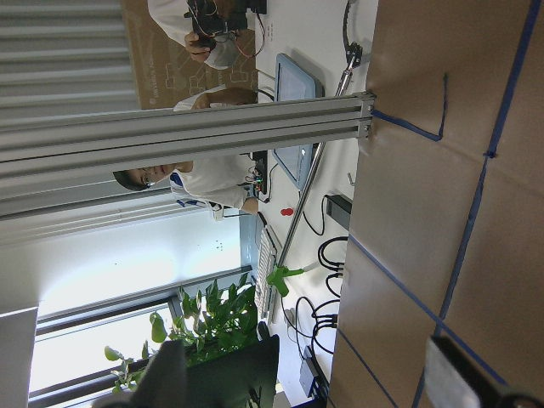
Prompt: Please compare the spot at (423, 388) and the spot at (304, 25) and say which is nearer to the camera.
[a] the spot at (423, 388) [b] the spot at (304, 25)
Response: [a] the spot at (423, 388)

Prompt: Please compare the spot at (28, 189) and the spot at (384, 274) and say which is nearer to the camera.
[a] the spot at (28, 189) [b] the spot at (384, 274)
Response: [a] the spot at (28, 189)

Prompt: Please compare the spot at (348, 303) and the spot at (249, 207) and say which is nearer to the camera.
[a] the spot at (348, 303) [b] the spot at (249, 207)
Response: [a] the spot at (348, 303)

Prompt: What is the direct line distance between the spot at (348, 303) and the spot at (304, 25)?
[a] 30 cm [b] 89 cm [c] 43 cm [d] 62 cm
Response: [d] 62 cm

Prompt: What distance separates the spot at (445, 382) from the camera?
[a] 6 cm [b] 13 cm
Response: [b] 13 cm

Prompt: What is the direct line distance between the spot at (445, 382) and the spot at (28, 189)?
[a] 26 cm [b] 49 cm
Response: [b] 49 cm

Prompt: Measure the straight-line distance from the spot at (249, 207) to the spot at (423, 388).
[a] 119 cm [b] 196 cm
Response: [a] 119 cm

